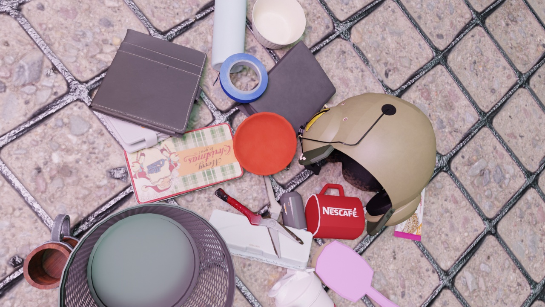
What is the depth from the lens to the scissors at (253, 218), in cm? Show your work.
Edge pixels: (216, 190), (281, 255)
Real size across the view ≈ 17.6 cm
Size in pixels = √((281 - 216)² + (255 - 190)²) = 92 px
Focal length ≈ 390 px
Distance from the camera = focal length × real size / size in pixels = 390 × 17.6 / 92 = 74.6 cm
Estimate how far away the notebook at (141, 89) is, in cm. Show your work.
Edge pixels: (108, 68), (197, 97)
Real size across the view ≈ 17.3 cm
Size in pixels = √((197 - 108)² + (97 - 68)²) = 94 px
Distance from the camera = focal length × real size / size in pixels = 390 × 17.3 / 94 = 71.8 cm
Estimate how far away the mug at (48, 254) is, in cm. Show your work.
Edge pixels: (68, 214), (35, 287)
Real size across the view ≈ 12.9 cm
Size in pixels = √((68 - 35)² + (287 - 214)²) = 80 px
Distance from the camera = focal length × real size / size in pixels = 390 × 12.9 / 80 = 62.9 cm
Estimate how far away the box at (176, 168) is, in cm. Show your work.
Edge pixels: (130, 179), (233, 148)
Real size across the view ≈ 20.4 cm
Size in pixels = √((233 - 130)² + (179 - 148)²) = 108 px
Distance from the camera = focal length × real size / size in pixels = 390 × 20.4 / 108 = 73.7 cm
